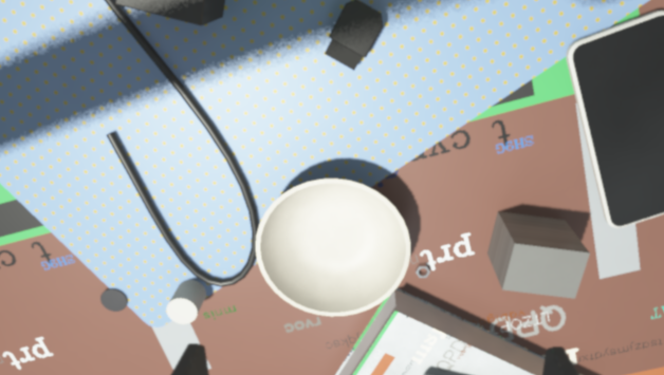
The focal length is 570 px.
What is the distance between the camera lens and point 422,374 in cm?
43.2

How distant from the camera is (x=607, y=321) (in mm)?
447

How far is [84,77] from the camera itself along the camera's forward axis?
39.6cm

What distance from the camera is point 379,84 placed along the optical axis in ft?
1.266

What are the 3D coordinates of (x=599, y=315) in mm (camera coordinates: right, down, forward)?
(214, 102, 445)

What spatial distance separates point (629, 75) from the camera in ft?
1.201

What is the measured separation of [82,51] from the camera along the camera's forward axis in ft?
1.277

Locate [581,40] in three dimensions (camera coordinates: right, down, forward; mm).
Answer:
(160, -94, 361)

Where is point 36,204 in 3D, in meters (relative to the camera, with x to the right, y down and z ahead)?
(-0.215, 0.013, 0.433)

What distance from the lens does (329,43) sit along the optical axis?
1.206 feet

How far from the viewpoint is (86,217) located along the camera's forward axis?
0.434 meters

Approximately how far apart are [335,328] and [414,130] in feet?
0.577

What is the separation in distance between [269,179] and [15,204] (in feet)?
0.622

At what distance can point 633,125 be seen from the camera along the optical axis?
0.378 meters

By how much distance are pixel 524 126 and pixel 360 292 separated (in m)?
0.168
